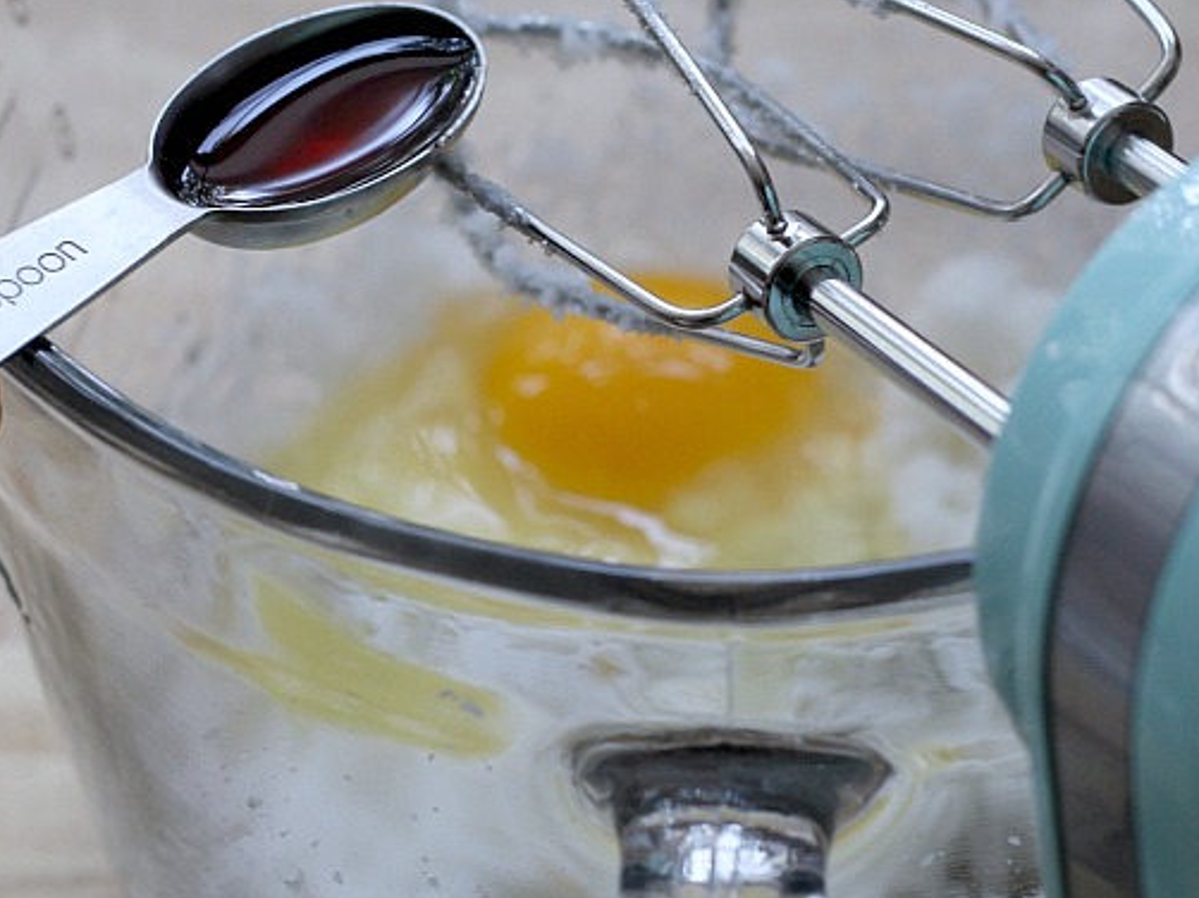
closer to viewer the brown liquid in spoon vs the egg yolk - The brown liquid in spoon
Distance (the raw egg near (610,443), the brown liquid in spoon near (311,120)) - 105mm
